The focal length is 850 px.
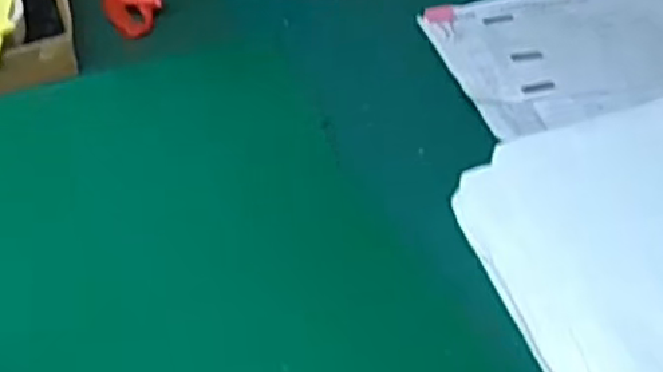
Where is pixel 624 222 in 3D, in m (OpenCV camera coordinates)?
(0.181, 0.022, 0.579)

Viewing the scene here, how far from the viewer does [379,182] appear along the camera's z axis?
2.186 ft

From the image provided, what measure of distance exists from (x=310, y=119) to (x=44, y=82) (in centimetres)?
23.3

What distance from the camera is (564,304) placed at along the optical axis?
57.5 cm

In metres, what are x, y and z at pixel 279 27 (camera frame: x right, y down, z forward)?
(-0.050, -0.150, 0.804)

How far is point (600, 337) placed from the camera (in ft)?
1.822

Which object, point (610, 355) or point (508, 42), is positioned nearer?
point (610, 355)

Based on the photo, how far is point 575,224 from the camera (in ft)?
1.953

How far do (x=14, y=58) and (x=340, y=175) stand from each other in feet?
0.967

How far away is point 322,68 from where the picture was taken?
2.498 feet

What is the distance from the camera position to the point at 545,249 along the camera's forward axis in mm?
597

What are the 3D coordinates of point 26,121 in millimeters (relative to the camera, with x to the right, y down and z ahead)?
(-255, -53, 684)

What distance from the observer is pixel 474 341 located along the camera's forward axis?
1.880ft

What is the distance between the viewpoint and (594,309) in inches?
22.34

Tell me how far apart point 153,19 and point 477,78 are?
0.301m

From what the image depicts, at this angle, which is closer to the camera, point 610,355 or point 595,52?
point 610,355

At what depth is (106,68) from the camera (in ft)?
2.465

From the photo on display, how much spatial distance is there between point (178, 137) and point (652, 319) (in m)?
0.363

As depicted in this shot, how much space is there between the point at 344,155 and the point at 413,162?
5.3 cm

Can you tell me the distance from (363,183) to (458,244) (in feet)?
0.283
